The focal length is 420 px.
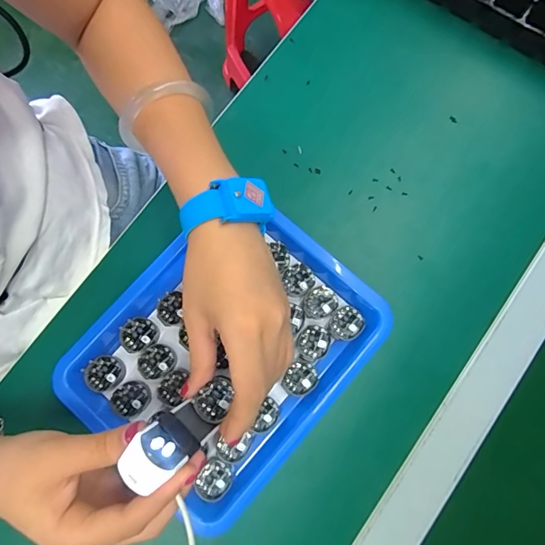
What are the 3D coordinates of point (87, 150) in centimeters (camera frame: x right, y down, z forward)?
(-18.0, -11.8, 40.8)

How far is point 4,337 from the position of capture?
1.136ft

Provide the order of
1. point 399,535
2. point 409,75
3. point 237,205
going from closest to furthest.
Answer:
point 237,205
point 399,535
point 409,75

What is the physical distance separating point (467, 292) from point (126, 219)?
323 mm

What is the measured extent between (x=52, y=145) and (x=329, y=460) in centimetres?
35.6

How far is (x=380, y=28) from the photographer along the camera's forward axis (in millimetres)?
400

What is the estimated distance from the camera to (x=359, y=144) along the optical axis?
376 mm

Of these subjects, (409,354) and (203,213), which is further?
(409,354)

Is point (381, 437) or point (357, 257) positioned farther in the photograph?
point (357, 257)

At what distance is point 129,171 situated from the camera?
0.445 m

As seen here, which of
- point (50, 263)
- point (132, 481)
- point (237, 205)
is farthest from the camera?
point (50, 263)

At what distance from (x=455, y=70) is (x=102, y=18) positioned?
30.1 centimetres

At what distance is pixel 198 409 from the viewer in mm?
274

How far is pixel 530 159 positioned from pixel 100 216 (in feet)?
1.277

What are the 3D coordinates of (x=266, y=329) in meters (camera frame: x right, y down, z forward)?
(-0.003, 0.032, 0.236)

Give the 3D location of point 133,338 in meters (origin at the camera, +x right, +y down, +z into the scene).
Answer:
(-0.110, 0.052, 0.334)

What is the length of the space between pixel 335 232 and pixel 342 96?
0.128 meters

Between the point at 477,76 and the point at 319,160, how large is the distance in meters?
0.169

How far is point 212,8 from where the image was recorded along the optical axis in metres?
1.160

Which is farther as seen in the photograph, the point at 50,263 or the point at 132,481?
the point at 50,263

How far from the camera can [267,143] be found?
1.235 feet

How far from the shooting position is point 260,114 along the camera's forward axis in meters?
0.381

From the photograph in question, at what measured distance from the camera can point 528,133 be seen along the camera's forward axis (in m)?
0.377
